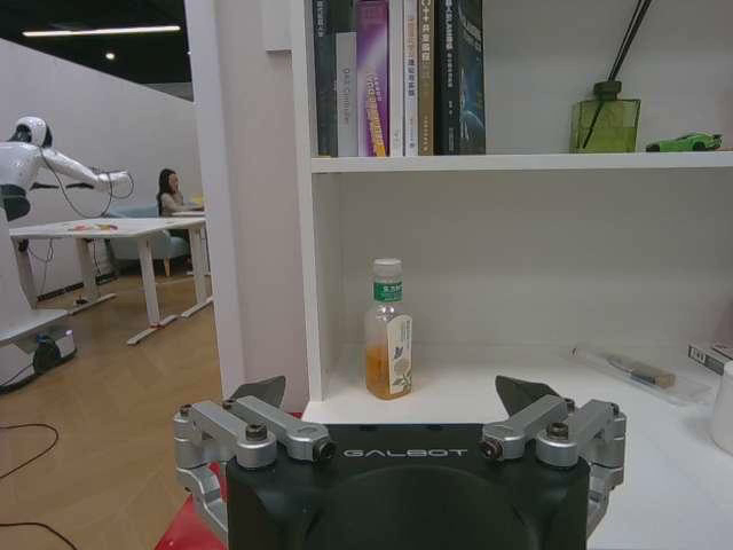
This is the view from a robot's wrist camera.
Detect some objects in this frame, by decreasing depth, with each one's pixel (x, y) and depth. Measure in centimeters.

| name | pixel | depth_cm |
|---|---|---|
| blue armchair | [166, 246] | 486.1 |
| white table | [142, 229] | 308.6 |
| white table | [37, 320] | 251.3 |
| book | [707, 356] | 75.4 |
| green glass diffuser bottle | [604, 124] | 72.4 |
| plastic juice bottle | [388, 329] | 63.5 |
| book | [341, 88] | 62.9 |
| book | [460, 130] | 61.5 |
| book | [324, 45] | 60.3 |
| book | [372, 16] | 59.5 |
| book | [396, 29] | 58.9 |
| book | [425, 63] | 58.1 |
| book | [410, 17] | 57.6 |
| green toy car | [698, 141] | 51.2 |
| white table | [676, 493] | 45.0 |

